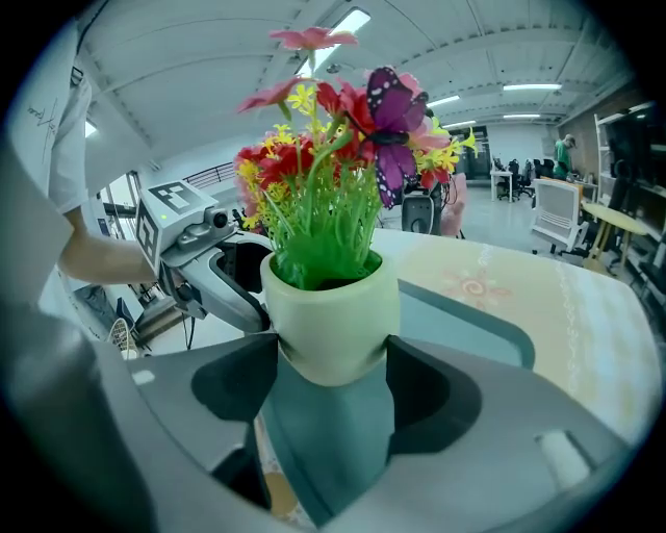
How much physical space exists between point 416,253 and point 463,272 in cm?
11.8

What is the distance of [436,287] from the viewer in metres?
0.229

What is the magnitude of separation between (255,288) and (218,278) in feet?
0.307

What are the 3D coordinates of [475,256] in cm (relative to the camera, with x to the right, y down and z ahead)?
(28.7, -0.9, 26.0)

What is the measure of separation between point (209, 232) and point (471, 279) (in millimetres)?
380

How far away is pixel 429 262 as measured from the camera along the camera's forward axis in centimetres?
29.5

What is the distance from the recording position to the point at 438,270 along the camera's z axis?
265mm

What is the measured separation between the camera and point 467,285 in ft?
0.681

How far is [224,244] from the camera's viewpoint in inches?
6.43

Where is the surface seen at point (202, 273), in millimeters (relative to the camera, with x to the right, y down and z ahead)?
(-117, 11, 116)

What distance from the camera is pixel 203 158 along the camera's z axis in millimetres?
4809

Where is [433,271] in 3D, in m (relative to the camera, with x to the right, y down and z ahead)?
(0.185, 0.019, 0.268)

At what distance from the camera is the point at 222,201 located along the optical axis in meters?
6.452

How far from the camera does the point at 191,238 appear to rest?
5.08 inches

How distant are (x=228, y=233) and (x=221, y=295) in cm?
9.7

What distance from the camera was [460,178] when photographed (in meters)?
1.459

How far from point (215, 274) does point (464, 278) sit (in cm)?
34.1
